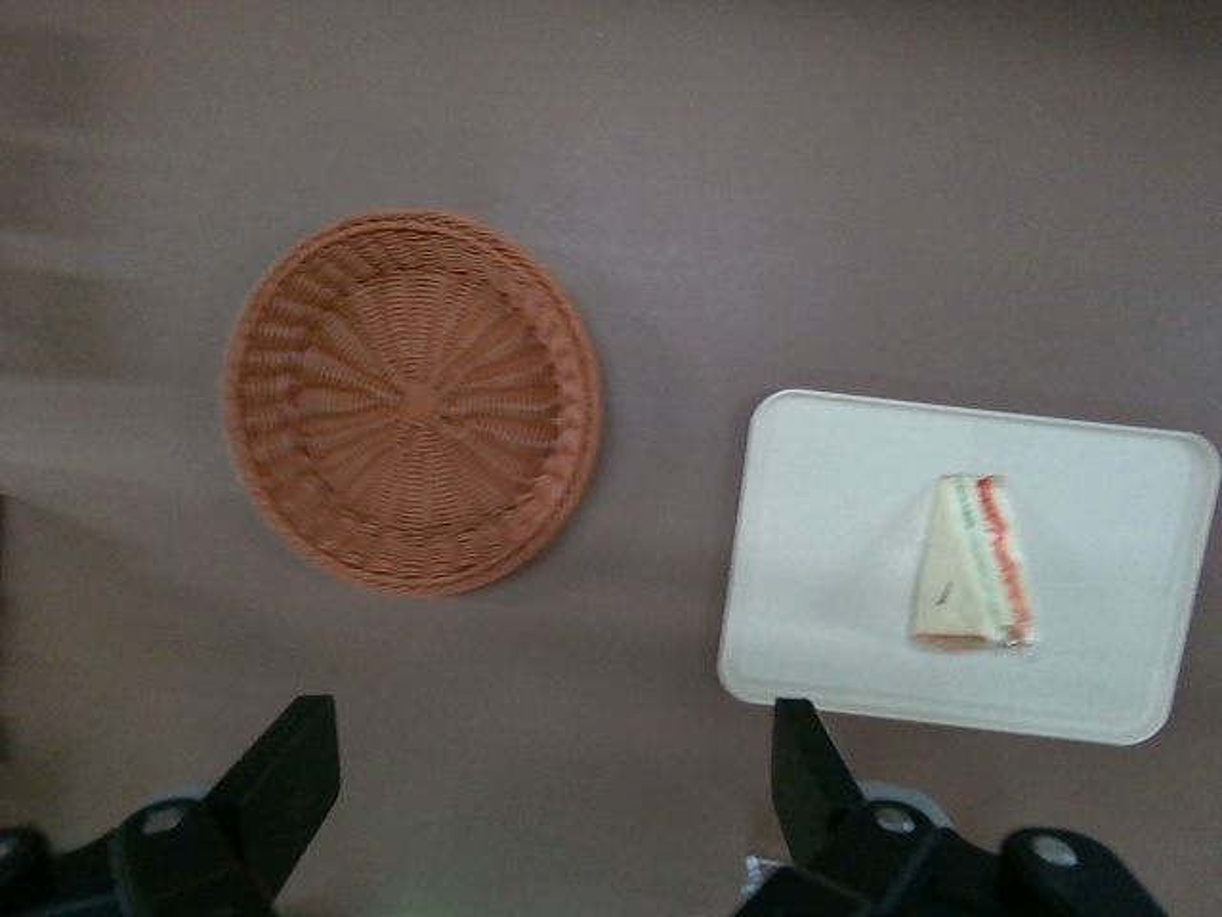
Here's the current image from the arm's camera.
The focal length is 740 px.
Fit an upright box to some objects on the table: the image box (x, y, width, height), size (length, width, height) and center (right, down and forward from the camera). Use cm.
1. brown wicker basket: [223, 210, 380, 384]; [28.5, 28.3, 5.5]; [-15.3, -4.1, 59.0] cm

